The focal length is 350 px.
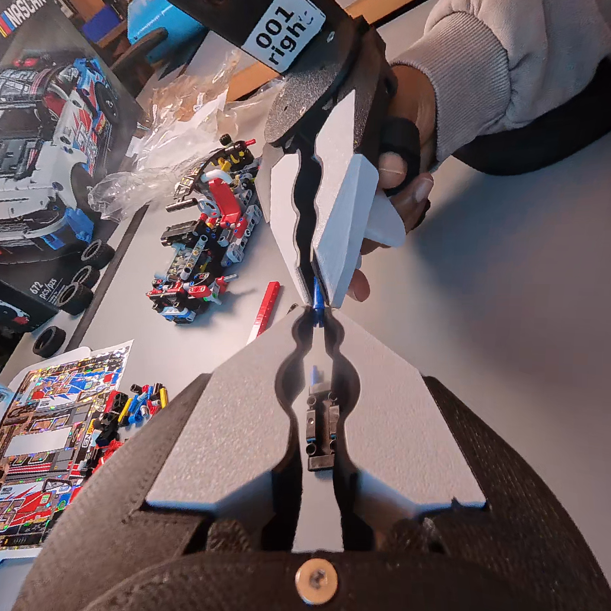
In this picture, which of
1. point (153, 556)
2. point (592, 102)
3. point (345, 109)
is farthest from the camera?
point (592, 102)

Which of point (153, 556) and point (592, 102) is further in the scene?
point (592, 102)

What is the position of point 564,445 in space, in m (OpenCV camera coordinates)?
(0.124, 0.067, 0.154)

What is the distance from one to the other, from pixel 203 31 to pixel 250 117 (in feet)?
1.916

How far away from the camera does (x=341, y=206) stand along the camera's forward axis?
15.3cm

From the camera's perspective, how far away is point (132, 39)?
3.119 ft

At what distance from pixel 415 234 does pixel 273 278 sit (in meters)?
0.133

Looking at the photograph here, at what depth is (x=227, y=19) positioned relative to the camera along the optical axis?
0.193 m

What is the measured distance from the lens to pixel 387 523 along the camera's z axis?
0.211ft

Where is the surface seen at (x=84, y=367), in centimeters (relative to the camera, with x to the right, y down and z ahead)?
(-24.8, 7.3, 40.0)

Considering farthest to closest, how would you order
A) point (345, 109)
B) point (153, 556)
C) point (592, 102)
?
point (592, 102), point (345, 109), point (153, 556)

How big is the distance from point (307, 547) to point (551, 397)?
0.153m

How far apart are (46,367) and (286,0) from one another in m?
0.445

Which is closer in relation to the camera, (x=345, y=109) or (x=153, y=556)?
(x=153, y=556)

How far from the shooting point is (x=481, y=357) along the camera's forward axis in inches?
7.77

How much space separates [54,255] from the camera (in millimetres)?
537

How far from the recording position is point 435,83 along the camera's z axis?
0.729ft

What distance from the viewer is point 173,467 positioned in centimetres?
6.9

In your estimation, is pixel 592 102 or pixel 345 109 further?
pixel 592 102

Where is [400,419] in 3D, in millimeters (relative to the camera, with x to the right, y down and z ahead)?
(23, 27, 79)

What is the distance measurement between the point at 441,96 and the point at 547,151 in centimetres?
9.2

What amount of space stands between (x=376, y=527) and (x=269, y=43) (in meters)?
0.238

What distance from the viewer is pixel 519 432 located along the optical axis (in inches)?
6.53
